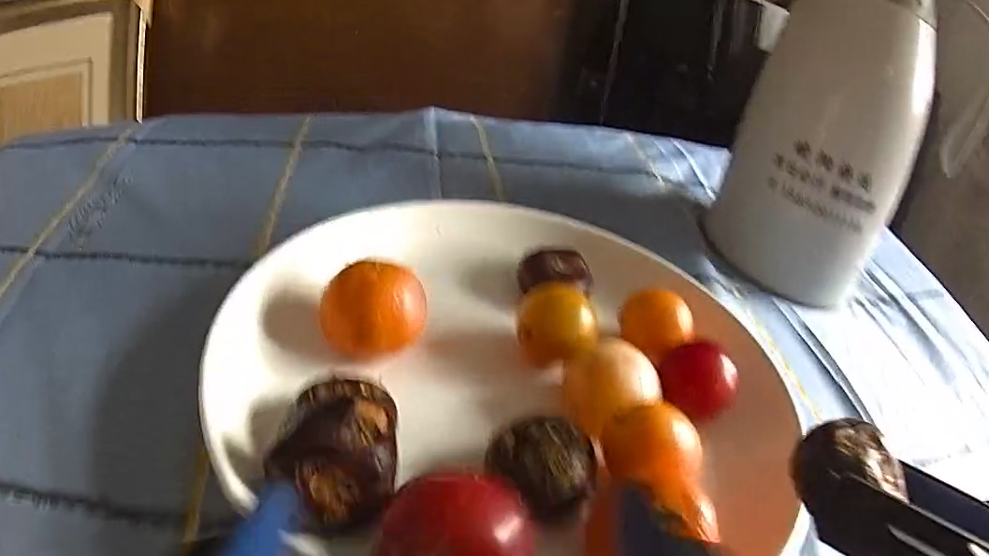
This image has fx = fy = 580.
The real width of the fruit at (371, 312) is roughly 45 millimeters.
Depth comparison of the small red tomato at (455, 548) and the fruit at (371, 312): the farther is the fruit.
